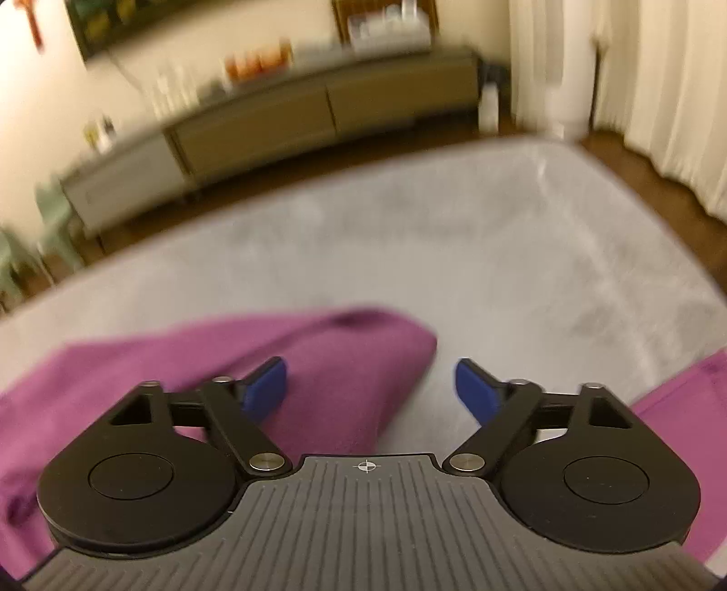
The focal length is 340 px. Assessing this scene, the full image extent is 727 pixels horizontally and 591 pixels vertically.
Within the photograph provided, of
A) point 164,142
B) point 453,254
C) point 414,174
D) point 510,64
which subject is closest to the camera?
point 453,254

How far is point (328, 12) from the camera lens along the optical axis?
3.762 ft

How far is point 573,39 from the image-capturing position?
96.0cm

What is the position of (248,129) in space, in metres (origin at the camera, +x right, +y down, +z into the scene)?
(-0.472, -0.626, 1.125)

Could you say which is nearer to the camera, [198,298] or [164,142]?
[198,298]

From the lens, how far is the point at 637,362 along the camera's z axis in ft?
0.640

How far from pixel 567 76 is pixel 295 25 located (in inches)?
49.74

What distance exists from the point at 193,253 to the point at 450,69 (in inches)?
48.54

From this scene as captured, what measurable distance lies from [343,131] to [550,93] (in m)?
0.987

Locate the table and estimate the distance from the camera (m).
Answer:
(544, 273), 0.266 m

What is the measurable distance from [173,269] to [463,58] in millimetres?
1308

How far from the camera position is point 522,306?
250mm

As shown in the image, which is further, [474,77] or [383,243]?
[474,77]

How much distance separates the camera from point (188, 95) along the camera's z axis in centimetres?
107.9

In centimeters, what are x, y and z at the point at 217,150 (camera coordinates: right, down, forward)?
(-60.7, -56.1, 115.0)

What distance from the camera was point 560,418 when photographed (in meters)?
0.081

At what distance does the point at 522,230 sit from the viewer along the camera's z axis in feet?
0.994

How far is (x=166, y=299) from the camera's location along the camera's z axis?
32.8cm
